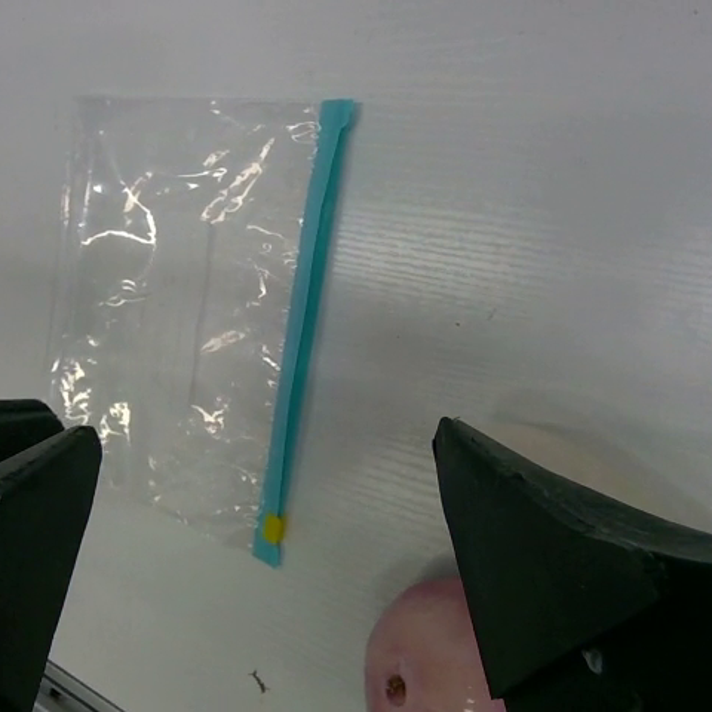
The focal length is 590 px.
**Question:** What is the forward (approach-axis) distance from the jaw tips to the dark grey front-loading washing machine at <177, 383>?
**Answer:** I don't see any dark grey front-loading washing machine in this image.

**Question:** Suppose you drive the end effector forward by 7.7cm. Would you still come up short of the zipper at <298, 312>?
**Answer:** Yes

